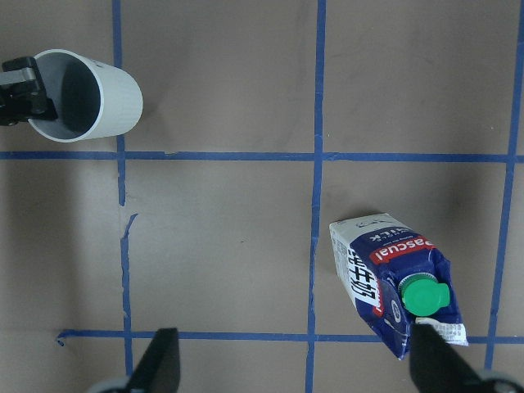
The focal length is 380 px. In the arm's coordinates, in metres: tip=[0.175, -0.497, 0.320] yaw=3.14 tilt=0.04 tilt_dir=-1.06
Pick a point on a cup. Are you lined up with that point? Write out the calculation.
Cup: pixel (86, 100)
Spot straight below the gripper: (278, 222)
Gap right in the picture ≈ -0.217 m
Gap up in the picture ≈ 0.152 m
Picture right, in the arm's axes = (cos(yaw), sin(yaw)) = (cos(3.14), sin(3.14)) = (-1.000, 0.002)
Picture up, in the arm's axes = (-sin(yaw), cos(yaw)) = (-0.002, -1.000)
Move = gap right · picture right + gap up · picture up = -0.217 · (-1.000, 0.002) + 0.152 · (-0.002, -1.000) = (0.217, -0.152) m
Goal = tip + move = (0.175, -0.497) + (0.217, -0.152) = (0.392, -0.649) m
Length of the move = √(0.217² + (-0.152)²) = 0.265 m
Lined up (within 0.02 m)? 0.265 ≥ 0.02, so no
